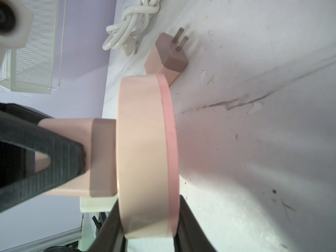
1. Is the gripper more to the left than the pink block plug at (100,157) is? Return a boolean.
false
